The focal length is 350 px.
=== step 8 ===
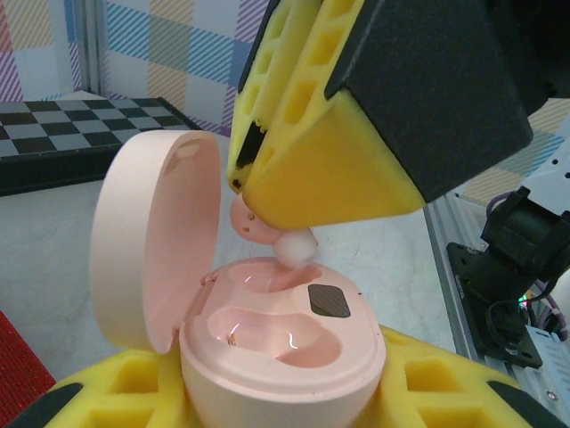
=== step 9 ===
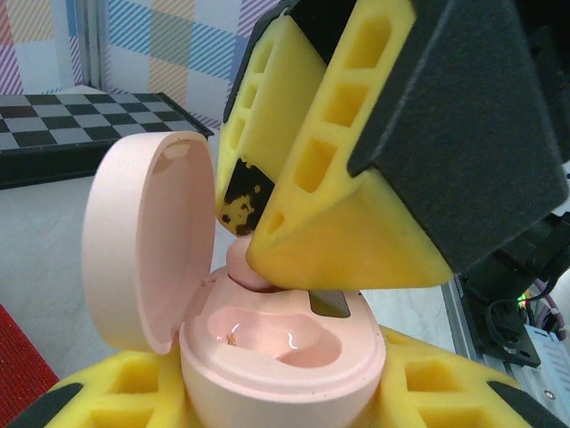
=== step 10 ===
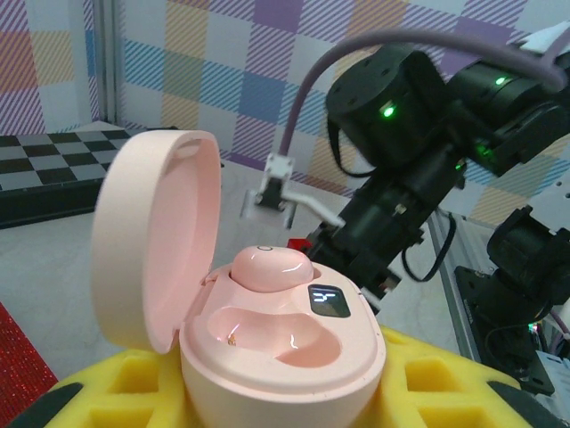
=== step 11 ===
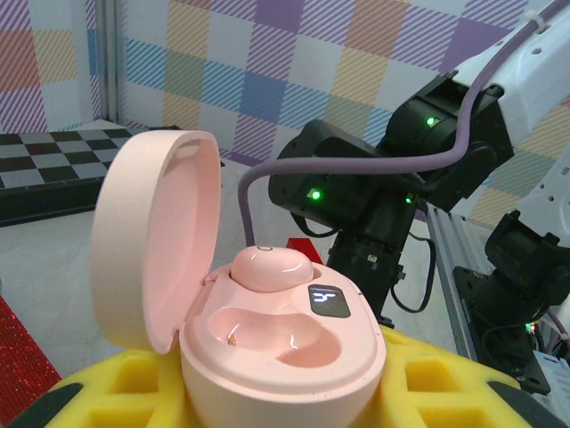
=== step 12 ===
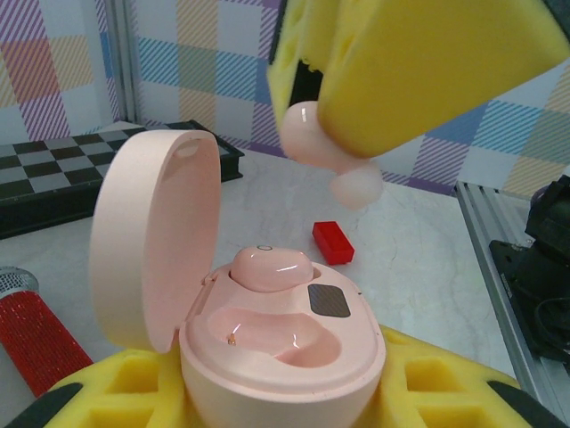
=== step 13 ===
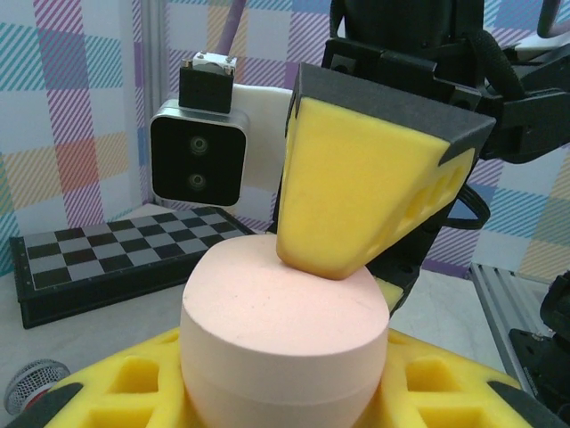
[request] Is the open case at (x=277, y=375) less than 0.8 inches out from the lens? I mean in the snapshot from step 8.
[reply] no
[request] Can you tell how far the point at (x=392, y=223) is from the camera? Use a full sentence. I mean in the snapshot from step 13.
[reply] The estimated depth of the point at (x=392, y=223) from the camera is 2.9 inches.
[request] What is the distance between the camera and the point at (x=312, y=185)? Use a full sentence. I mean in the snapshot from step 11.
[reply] The z-distance from the camera to the point at (x=312, y=185) is 9.4 inches.
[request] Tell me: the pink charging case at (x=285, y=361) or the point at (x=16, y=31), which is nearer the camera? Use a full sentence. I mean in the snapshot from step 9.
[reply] Weighing the pink charging case at (x=285, y=361) against the point at (x=16, y=31) for camera distance, the nearer is the pink charging case at (x=285, y=361).
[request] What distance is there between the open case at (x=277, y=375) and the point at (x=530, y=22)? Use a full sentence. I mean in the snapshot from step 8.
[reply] Measured in 3D, the distance from the open case at (x=277, y=375) to the point at (x=530, y=22) is 3.5 inches.
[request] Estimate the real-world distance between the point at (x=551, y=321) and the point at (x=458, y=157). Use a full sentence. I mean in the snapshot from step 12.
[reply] A string stretched from the point at (x=551, y=321) to the point at (x=458, y=157) would measure 15.1 inches.
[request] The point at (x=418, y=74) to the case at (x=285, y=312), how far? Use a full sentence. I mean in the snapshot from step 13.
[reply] Between the point at (x=418, y=74) and the case at (x=285, y=312), the distance is 4.0 inches.
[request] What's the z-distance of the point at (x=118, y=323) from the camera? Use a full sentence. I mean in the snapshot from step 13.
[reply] The point at (x=118, y=323) is at a depth of 17.8 inches.
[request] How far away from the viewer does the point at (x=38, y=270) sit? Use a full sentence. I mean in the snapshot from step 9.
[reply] In camera coordinates, the point at (x=38, y=270) has a depth of 12.8 inches.
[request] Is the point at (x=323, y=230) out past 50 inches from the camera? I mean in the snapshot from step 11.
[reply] no
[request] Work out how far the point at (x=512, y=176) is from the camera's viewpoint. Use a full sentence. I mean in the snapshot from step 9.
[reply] The estimated depth of the point at (x=512, y=176) from the camera is 2.4 inches.
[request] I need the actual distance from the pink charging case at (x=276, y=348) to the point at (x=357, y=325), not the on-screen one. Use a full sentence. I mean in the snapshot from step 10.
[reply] Taking depth into account, the pink charging case at (x=276, y=348) and the point at (x=357, y=325) are 0.7 inches apart.
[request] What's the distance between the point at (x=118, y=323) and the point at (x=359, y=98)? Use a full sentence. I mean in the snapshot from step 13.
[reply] From the point at (x=118, y=323) to the point at (x=359, y=98) it is 18.3 inches.
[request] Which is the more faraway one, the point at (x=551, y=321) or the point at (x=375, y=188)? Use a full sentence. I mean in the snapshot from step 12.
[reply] Seen from the camera, of the point at (x=551, y=321) and the point at (x=375, y=188) the further one is the point at (x=551, y=321).
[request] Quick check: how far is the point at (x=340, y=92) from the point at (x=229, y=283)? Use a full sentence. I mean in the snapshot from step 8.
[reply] The distance from the point at (x=340, y=92) to the point at (x=229, y=283) is 1.8 inches.
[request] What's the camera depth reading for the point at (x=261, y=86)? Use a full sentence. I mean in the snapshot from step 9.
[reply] Looking through the camera, the point at (x=261, y=86) is about 3.8 inches away.
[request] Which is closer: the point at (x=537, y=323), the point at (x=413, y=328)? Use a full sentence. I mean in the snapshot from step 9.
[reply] Of the point at (x=537, y=323) and the point at (x=413, y=328), nearest the camera position is the point at (x=413, y=328).
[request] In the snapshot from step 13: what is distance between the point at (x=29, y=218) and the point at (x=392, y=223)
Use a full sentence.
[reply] The point at (x=29, y=218) and the point at (x=392, y=223) sit about 25.8 inches from each other.
